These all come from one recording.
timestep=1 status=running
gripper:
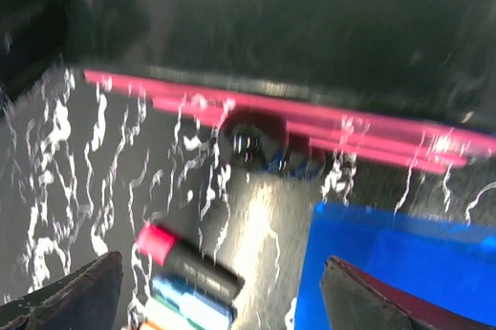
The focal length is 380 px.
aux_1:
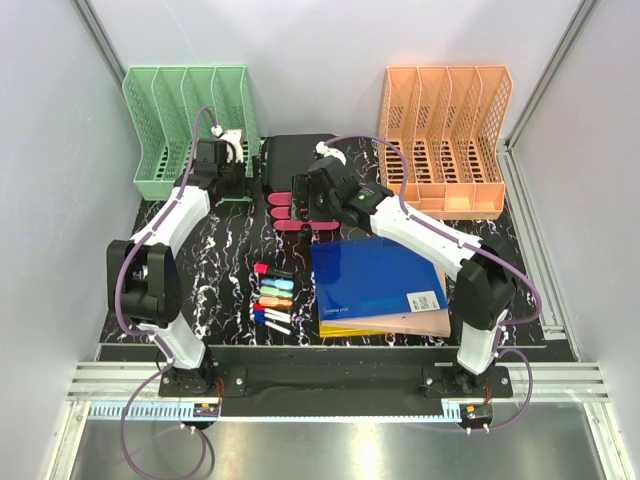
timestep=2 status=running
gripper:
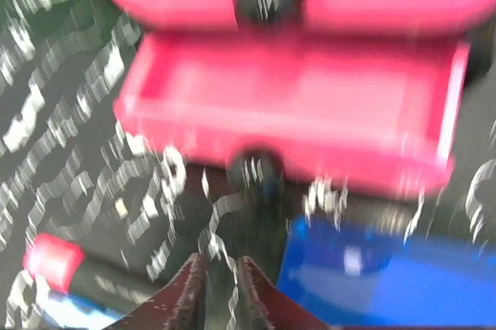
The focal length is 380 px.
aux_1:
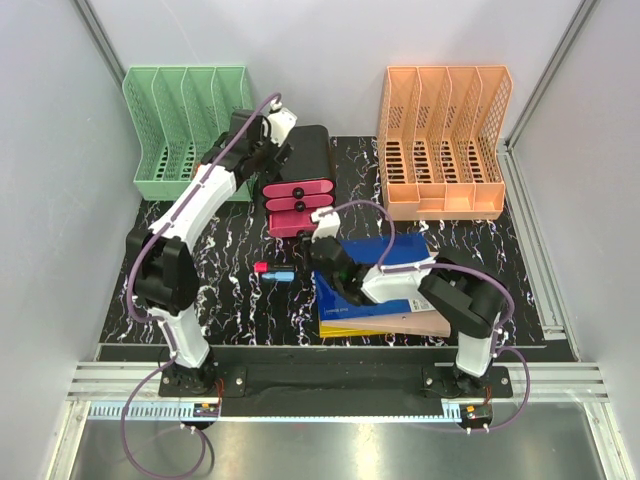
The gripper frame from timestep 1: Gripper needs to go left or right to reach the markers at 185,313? left
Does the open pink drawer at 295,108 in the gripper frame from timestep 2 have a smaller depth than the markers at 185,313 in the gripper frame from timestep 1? yes
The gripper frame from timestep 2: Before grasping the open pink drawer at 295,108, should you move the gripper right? yes
